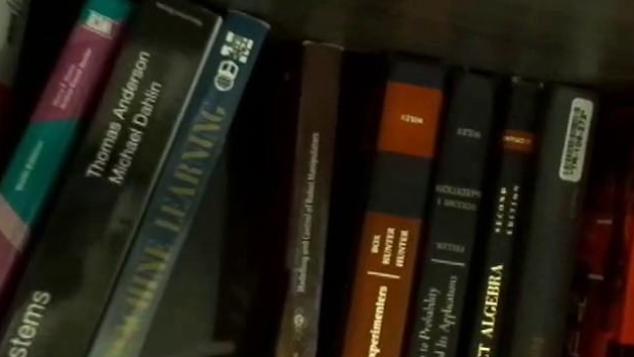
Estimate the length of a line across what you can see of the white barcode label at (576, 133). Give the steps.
True size ≈ 4.5 cm
Edge pixels: (569, 181), (583, 97)
Size in pixels = sqrt((583 - 569)^2 + (181 - 97)^2) = 85 px
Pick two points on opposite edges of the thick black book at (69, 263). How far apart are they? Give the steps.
True size ≈ 3.8 cm
Edge pixels: (32, 247), (114, 283)
Size in pixels = sqrt((114 - 32)^2 + (283 - 247)^2) = 90 px
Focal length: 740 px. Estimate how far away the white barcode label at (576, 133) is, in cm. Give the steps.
Depth = focal length * true size / size in pixels = 740 * 4.5 / 85 = 39.2 cm
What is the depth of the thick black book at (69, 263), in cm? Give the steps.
Depth = focal length * true size / size in pixels = 740 * 3.8 / 90 = 31.2 cm
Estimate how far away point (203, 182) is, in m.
0.346
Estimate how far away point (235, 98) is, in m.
0.347
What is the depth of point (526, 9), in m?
0.289
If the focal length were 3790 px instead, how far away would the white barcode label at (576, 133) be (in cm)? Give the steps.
Depth = focal length * true size / size in pixels = 3790 * 4.5 / 85 = 200.6 cm
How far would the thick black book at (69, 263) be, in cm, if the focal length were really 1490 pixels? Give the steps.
Depth = focal length * true size / size in pixels = 1490 * 3.8 / 90 = 62.9 cm
